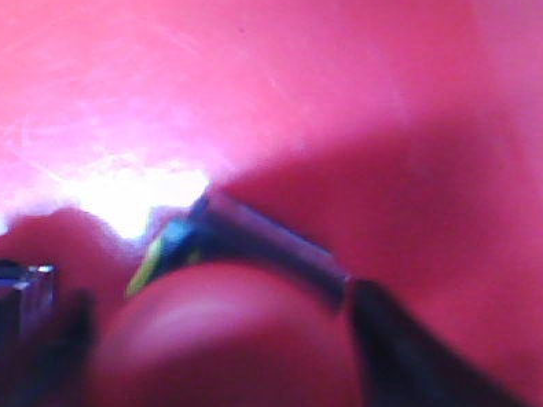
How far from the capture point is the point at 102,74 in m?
0.162

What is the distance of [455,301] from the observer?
169 millimetres

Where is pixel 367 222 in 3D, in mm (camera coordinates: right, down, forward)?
(23, 4, 166)

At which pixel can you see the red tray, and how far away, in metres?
(266, 4), 0.161 metres

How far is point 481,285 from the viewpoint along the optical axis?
0.168m

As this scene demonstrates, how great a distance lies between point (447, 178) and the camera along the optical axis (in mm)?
166

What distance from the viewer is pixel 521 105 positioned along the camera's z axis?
0.539ft

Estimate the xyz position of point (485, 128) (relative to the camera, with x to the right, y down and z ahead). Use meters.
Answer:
(0.051, -0.018, 0.165)

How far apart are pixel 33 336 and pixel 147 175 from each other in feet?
0.243

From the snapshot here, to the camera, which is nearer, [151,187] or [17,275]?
[17,275]

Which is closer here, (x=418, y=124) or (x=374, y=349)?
(x=374, y=349)

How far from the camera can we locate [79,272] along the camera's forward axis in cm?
16.6

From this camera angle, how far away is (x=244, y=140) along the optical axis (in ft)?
0.539

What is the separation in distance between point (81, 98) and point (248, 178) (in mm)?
45

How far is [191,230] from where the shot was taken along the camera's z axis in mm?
152

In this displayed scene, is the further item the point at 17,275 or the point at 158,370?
the point at 17,275

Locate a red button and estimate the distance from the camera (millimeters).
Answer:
(222,367), 90 millimeters

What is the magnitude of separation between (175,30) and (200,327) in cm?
9.4

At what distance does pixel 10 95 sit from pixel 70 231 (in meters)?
0.037
